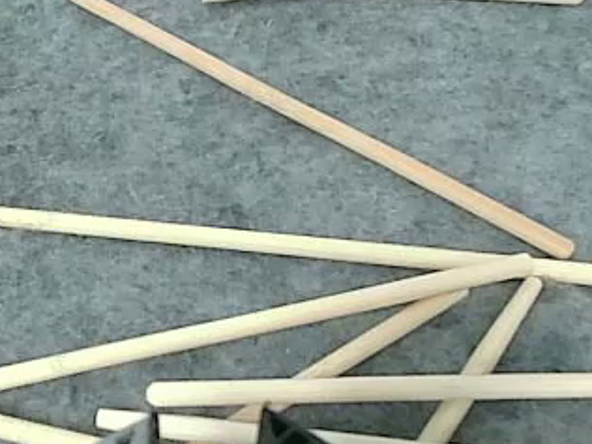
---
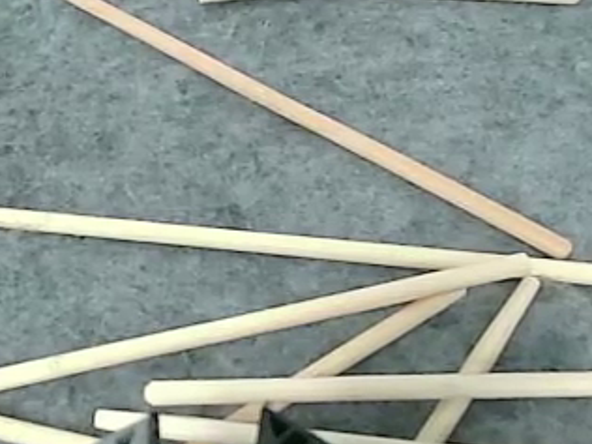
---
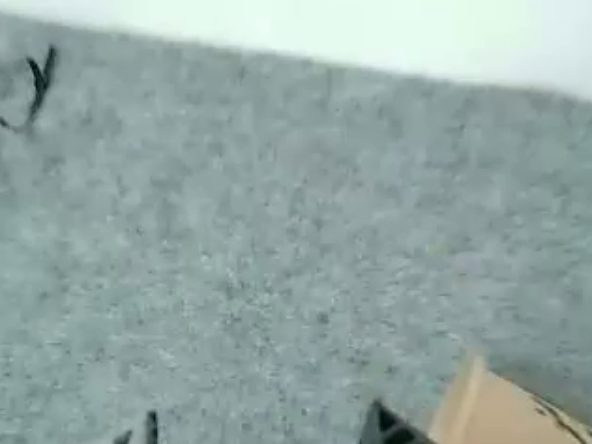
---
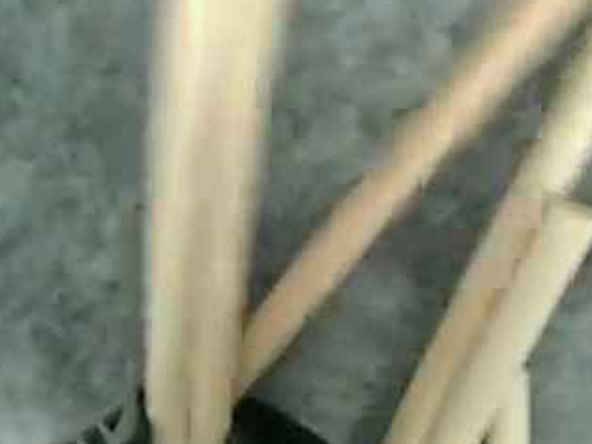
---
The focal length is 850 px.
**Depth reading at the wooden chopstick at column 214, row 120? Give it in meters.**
0.112 meters

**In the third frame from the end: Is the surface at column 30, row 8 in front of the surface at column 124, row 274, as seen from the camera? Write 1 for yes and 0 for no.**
0

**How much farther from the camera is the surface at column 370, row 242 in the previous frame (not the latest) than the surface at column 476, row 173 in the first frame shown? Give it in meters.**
0.068 meters

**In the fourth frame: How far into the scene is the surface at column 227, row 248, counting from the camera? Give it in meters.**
0.118 meters

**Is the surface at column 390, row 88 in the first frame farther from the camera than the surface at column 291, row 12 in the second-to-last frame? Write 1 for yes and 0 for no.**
0

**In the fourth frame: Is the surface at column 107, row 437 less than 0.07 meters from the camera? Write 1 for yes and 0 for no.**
0

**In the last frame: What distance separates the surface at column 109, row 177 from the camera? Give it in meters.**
0.113 meters

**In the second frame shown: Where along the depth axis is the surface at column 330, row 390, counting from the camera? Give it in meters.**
0.189 meters

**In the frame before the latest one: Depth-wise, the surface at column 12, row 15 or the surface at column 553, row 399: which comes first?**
The surface at column 553, row 399

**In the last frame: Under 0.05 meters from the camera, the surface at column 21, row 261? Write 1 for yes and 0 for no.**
0

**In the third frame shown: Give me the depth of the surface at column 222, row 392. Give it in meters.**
0.269 meters

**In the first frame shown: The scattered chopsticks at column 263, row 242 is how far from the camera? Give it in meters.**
0.215 meters

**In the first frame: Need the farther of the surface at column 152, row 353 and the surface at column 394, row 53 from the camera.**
The surface at column 394, row 53

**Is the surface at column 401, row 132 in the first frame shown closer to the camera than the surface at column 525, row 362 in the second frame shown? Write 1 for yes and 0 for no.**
0

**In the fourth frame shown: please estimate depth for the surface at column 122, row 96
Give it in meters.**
0.110 meters

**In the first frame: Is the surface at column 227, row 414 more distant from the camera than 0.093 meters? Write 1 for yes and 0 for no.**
1

